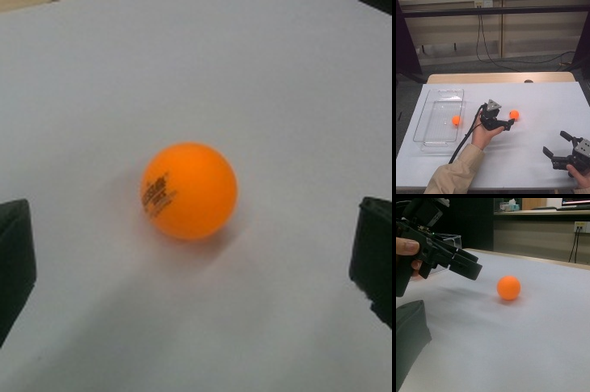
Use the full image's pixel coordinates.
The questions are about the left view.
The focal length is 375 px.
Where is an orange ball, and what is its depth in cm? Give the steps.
Pixel: (189, 191)
Endpoints: (189, 142), (189, 240)
Span in the image = 240 - 142 = 98 px
Physical span: about 3.9 cm
Depth = focal length * physical span / span in the image = 375 * 3.9 / 98 = 14.9 cm
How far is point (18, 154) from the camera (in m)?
0.183
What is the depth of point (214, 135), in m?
0.213
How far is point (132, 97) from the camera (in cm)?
22.5
